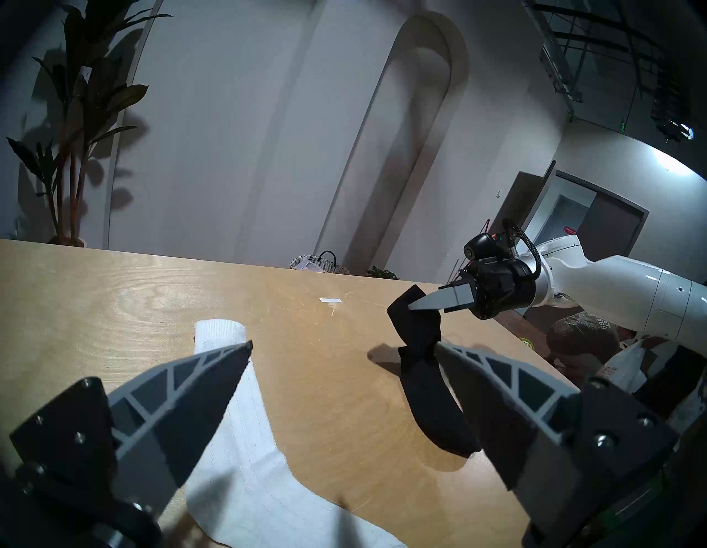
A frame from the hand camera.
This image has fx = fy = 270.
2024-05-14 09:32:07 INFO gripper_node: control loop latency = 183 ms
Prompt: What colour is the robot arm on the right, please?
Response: The robot arm is mostly white, with a black gripper end.

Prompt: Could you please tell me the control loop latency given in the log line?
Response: The control loop latency is 183 ms.

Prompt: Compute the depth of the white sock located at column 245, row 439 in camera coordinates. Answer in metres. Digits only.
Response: 0.21

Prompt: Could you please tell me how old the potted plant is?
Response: Sorry, the photo can't show its age.

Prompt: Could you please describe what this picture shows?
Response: A gripper's two fingers reach over a wooden table with a pale and a dark piece of fabric on it, while a white robot arm on the right holds the dark one, with a plant and a pale wall behind.

